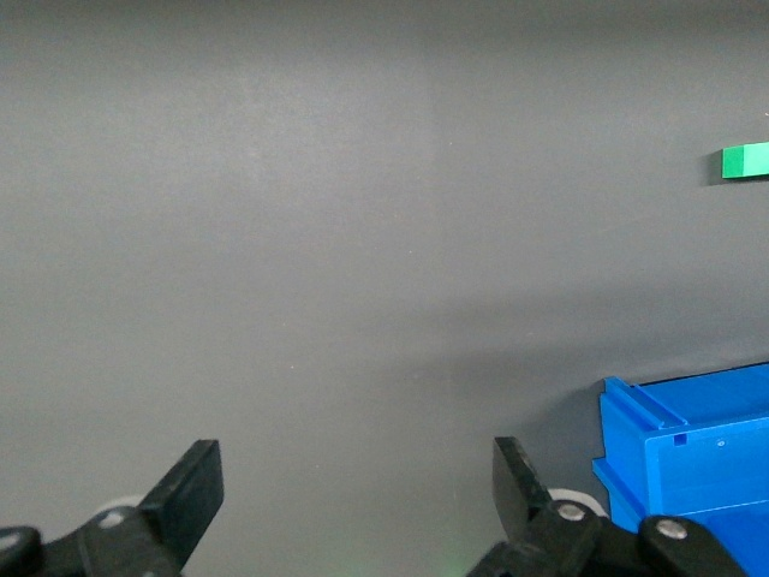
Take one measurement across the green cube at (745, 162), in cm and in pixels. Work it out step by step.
Actual size ≈ 3.7 cm
Edges: (744, 144), (747, 177)
Size in the image = √((747 − 744)² + (177 − 144)²) = 33 px
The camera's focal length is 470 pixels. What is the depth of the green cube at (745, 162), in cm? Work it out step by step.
Distance = focal length × actual size / size in the image = 470 × 3.7 / 33 = 52.7 cm
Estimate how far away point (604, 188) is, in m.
0.564
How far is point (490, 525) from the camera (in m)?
0.648
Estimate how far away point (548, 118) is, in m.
0.548
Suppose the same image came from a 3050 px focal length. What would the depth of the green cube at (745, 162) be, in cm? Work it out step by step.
Distance = focal length × actual size / size in the image = 3050 × 3.7 / 33 = 342.0 cm
